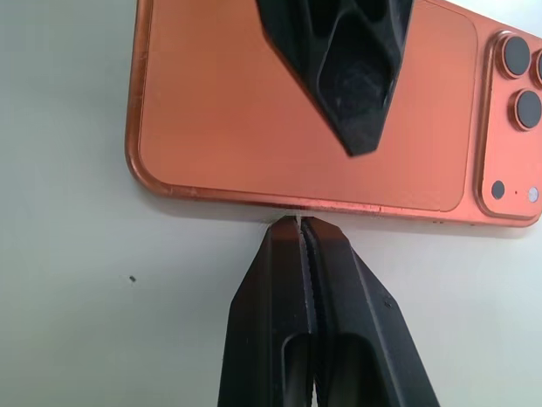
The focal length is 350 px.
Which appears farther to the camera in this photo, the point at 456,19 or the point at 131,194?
the point at 456,19

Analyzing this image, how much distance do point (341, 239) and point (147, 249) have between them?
4.9 cm

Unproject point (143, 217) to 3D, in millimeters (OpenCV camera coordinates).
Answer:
(-33, 4, 88)

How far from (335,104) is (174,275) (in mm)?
58

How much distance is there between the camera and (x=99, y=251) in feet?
0.278

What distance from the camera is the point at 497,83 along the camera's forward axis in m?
0.127

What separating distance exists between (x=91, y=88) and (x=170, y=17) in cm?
2.6

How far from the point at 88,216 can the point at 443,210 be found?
10.9 cm

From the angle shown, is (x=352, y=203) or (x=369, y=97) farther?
(x=352, y=203)

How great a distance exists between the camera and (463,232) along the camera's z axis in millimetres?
127

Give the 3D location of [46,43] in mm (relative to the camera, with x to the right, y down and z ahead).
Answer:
(-54, -39, 82)

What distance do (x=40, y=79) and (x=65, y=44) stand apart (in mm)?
10

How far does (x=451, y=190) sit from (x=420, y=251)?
24 millimetres

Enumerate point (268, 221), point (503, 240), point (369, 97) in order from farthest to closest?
point (503, 240) → point (268, 221) → point (369, 97)

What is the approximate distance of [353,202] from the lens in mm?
102

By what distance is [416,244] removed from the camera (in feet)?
0.384

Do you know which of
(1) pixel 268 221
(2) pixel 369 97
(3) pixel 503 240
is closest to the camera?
(2) pixel 369 97

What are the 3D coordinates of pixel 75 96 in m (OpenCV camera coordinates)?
(-0.048, -0.026, 0.083)

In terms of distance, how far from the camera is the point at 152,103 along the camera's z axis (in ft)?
0.271

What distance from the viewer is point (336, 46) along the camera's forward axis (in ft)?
0.207

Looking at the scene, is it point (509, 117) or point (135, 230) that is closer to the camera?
point (135, 230)

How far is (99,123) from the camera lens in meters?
0.085

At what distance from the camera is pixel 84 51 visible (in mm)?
84
